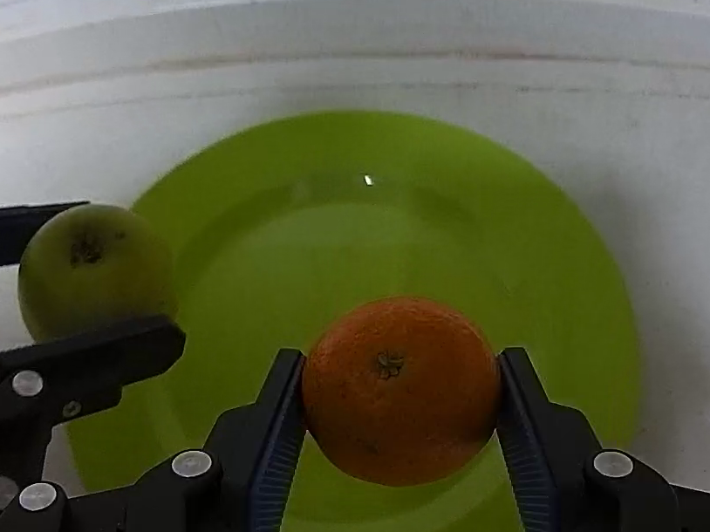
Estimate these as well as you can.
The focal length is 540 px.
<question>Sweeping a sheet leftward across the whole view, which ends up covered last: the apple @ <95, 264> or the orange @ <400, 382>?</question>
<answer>the apple</answer>
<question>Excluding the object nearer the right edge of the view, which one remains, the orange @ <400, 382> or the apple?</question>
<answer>the apple</answer>
